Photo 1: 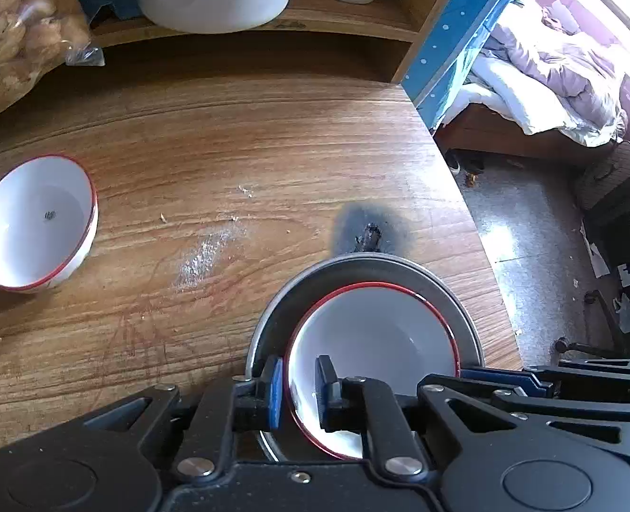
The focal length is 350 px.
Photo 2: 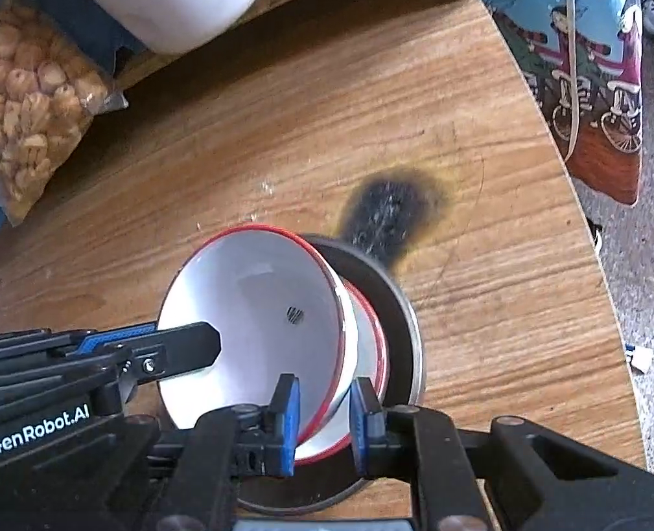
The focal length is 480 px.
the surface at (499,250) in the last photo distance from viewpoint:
22.6 cm
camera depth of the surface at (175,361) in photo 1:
17.8 cm
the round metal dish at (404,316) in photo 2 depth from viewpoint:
18.8 cm
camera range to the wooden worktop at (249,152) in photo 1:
24.3 cm
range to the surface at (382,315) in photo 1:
16.2 cm
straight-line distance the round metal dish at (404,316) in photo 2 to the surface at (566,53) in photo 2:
42.6 cm
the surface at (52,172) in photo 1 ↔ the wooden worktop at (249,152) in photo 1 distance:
13.6 cm
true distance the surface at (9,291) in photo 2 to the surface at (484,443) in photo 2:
49.6 cm
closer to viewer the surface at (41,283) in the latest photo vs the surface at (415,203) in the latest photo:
the surface at (415,203) in the latest photo
